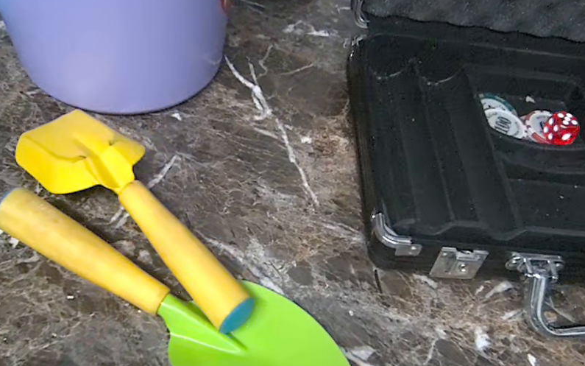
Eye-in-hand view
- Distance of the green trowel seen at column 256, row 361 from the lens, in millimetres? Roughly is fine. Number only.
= 256
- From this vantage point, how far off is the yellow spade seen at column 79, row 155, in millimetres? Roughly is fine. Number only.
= 303
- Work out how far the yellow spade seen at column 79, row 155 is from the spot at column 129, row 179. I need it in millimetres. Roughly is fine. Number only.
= 33
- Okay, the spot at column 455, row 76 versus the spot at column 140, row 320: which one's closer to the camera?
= spot at column 140, row 320
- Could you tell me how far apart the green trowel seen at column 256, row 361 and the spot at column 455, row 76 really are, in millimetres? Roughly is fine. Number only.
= 293
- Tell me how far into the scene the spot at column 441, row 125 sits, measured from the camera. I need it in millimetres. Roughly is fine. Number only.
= 396
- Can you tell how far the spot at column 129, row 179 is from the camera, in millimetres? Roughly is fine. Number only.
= 305
